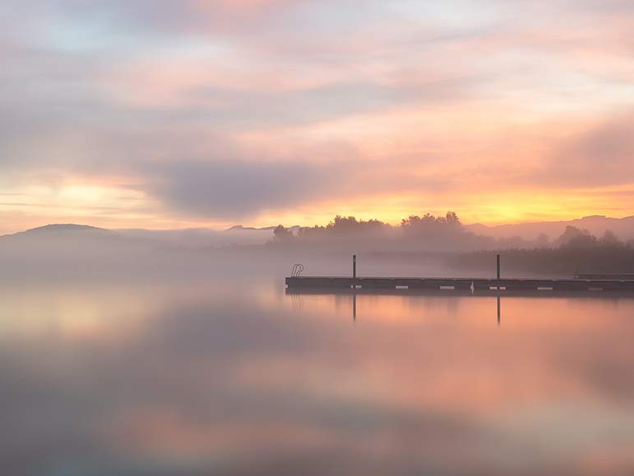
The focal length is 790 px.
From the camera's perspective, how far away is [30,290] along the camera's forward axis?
32358 millimetres

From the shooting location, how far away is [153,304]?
83.2 ft

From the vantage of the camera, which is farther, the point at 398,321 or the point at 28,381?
the point at 398,321

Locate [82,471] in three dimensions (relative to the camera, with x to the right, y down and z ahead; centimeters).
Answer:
(-198, 196, 687)

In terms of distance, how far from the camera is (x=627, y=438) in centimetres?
776

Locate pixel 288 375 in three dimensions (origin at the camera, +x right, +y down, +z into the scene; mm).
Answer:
(-412, 1962, 11550)

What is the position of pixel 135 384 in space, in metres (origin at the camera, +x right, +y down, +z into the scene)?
(-2.47, 1.99, 10.99)

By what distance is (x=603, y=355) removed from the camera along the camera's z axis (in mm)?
12984

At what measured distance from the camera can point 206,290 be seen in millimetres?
33016

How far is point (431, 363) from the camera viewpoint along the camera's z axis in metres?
12.4

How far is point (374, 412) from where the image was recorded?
902 centimetres

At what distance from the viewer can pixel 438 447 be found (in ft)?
24.5

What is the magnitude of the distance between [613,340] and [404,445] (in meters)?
8.77

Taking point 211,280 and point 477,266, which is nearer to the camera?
point 211,280

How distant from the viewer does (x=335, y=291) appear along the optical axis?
92.1 feet

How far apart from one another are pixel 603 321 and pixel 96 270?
46672 mm

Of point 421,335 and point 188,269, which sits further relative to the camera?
point 188,269

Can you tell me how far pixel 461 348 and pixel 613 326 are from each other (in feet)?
16.4

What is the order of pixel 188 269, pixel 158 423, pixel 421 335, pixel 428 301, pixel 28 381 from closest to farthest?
pixel 158 423 → pixel 28 381 → pixel 421 335 → pixel 428 301 → pixel 188 269

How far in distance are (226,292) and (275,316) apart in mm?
11472

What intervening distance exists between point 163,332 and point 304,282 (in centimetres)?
1194

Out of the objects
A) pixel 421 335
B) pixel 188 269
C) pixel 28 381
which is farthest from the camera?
pixel 188 269

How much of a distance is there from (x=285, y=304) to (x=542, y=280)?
8.82m
